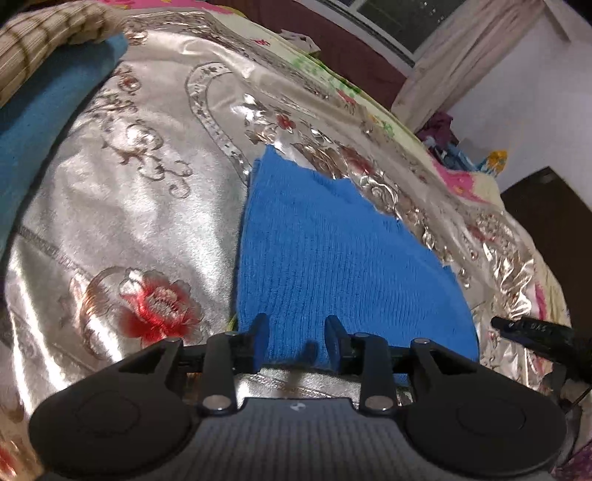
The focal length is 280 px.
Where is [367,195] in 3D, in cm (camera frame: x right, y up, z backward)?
(10.9, 9.7, -41.5)

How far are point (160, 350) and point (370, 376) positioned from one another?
0.071 m

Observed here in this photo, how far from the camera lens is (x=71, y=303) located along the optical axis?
10.8cm

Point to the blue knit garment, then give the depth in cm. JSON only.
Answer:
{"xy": [333, 259], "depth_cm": 23.5}

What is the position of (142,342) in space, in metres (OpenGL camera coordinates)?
(-0.083, -0.045, -0.126)

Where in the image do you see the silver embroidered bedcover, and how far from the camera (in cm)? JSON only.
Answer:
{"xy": [140, 207], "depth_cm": 17.1}

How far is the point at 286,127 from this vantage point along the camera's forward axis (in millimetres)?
377

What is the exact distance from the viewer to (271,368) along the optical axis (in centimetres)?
17.1

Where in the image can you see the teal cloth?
[44,122]

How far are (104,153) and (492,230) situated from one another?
108.0 cm

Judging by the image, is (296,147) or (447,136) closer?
(296,147)

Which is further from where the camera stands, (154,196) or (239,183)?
(239,183)

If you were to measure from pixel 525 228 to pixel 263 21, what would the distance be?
208.3cm

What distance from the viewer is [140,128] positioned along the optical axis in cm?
19.8

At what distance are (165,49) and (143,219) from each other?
0.334m

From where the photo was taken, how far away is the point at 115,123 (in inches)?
7.22

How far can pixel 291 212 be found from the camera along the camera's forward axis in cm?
24.0

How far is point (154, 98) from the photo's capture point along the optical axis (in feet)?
0.749

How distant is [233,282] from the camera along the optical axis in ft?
0.629
